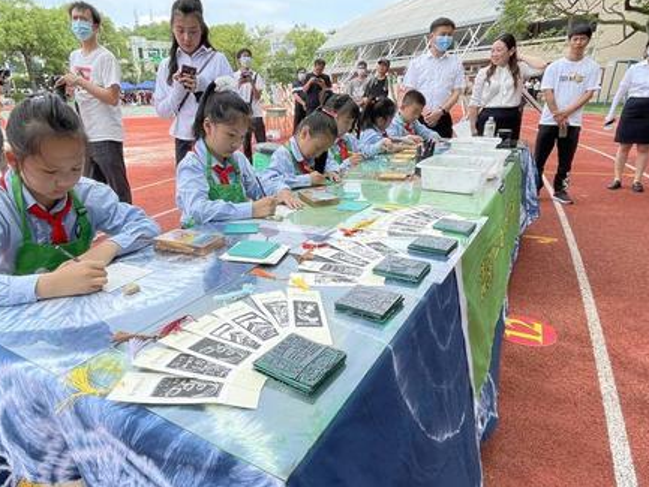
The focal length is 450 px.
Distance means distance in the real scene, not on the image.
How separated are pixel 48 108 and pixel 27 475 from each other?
3.48ft

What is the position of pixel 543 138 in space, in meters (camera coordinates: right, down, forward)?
(2.74, -1.32, 5.96)

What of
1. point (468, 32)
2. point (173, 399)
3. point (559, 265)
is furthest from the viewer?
point (468, 32)

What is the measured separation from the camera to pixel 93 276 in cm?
131

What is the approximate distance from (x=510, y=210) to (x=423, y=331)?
2152 millimetres

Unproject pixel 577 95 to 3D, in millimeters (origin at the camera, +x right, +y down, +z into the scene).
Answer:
(2855, -1687, 5406)

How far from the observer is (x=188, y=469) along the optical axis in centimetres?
77

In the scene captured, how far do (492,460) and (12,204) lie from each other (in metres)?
2.16

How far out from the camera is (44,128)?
1.35 meters

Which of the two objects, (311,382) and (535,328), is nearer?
(311,382)

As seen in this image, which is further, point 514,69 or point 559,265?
point 514,69

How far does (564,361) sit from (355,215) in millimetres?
1617

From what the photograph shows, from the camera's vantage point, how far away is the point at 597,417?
2.31 m

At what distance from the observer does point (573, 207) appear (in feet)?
19.4

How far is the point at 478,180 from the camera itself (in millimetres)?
2541

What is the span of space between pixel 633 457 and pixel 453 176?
1530 mm

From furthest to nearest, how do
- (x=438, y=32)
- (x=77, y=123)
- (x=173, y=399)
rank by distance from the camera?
(x=438, y=32), (x=77, y=123), (x=173, y=399)

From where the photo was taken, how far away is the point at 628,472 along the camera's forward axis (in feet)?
6.53

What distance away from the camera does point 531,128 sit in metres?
15.6

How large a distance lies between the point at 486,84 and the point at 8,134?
534cm

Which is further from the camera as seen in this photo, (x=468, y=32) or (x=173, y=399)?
(x=468, y=32)

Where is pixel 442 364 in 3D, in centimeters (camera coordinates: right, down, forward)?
(34, 36, 135)

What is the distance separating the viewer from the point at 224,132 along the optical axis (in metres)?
2.21
